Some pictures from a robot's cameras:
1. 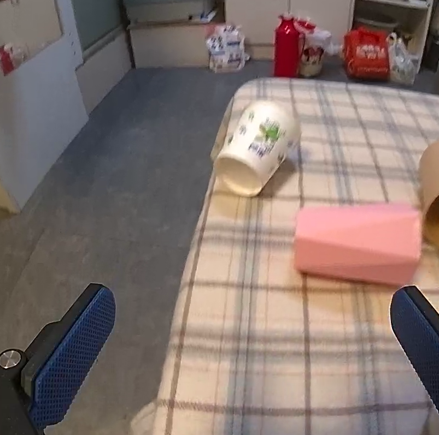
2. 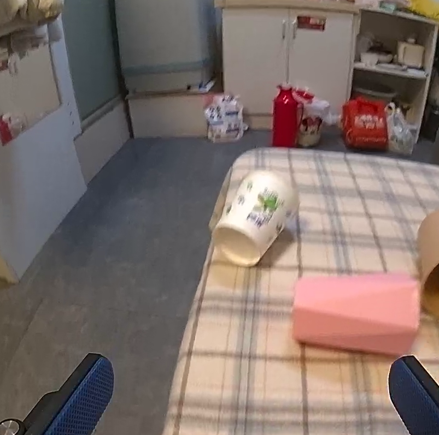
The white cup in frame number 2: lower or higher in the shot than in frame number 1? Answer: lower
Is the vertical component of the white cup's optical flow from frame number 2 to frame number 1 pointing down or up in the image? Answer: up
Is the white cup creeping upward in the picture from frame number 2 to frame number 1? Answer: yes
